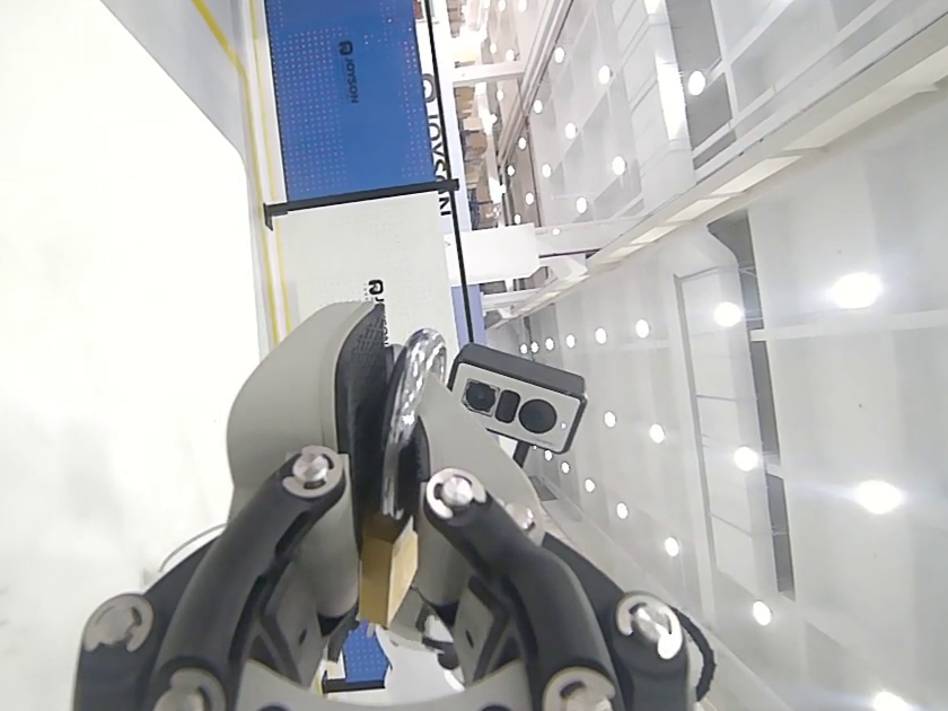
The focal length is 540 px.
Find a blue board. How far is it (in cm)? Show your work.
Location: (340, 22)
Endpoints: (273, 84), (420, 66)
Size in pixels = √((420 - 273)² + (84 - 66)²) = 148 px
True size ≈ 82.6 cm
Depth = focal length · true size / size in pixels = 540 · 82.6 / 148 = 301.4 cm
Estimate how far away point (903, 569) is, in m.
4.78
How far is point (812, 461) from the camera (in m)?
5.68
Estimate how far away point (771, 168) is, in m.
5.65
